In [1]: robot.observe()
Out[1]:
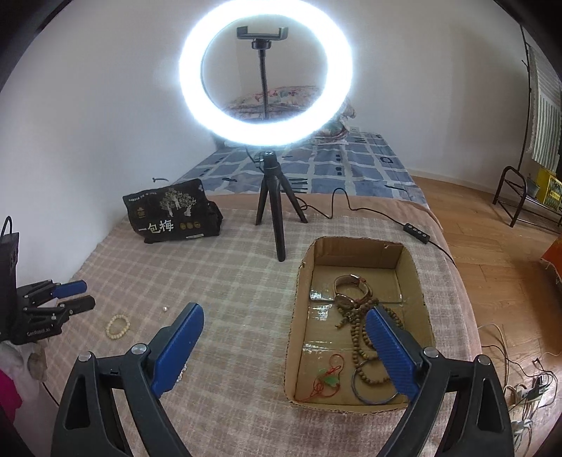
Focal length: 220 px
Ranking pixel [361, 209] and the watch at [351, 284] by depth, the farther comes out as pixel [361, 209].
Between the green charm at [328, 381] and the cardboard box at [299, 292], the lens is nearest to the green charm.
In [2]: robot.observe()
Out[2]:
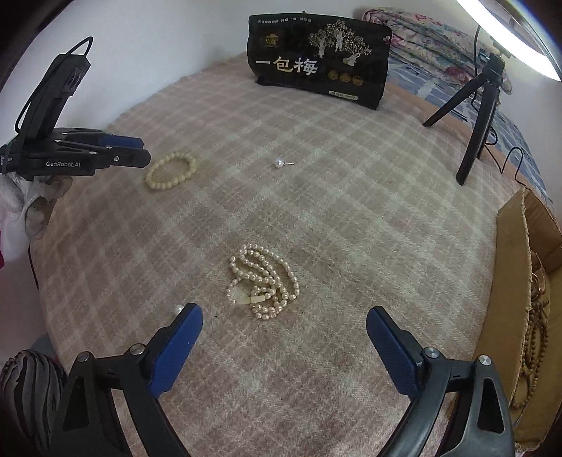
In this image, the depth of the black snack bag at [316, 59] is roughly 24.4 centimeters.
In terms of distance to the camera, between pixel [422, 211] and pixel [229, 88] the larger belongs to pixel [229, 88].
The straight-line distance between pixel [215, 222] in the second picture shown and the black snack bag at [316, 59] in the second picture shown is 30.0 centimeters.
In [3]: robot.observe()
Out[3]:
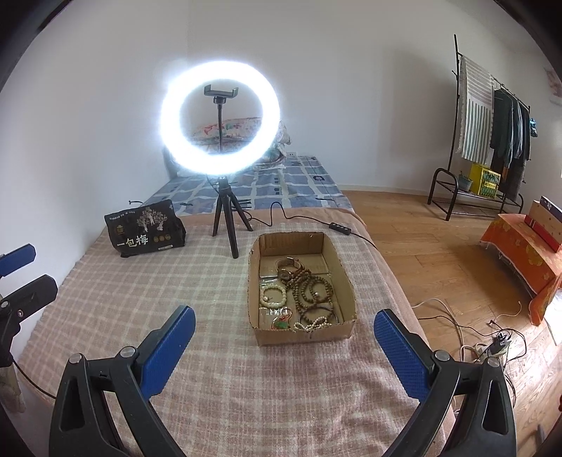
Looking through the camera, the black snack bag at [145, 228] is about 52.7 centimeters away.
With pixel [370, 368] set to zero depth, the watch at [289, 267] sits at 20.4 centimeters.
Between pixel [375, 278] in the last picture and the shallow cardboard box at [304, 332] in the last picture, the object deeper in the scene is pixel [375, 278] in the last picture.
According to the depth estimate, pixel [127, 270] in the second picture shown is 15.5 centimeters from the camera.
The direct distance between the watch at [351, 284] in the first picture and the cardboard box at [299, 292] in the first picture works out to 10.7 centimeters.
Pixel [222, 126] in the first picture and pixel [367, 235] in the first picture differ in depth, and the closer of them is pixel [222, 126] in the first picture.
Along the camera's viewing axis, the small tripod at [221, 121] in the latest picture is 40.2 centimeters out.
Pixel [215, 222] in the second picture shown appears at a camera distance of 17.2 centimeters.
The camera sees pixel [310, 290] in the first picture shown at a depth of 34.7 centimeters.
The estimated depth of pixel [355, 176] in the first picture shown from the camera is 72.2 centimeters.
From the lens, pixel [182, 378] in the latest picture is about 27.5 centimeters away.
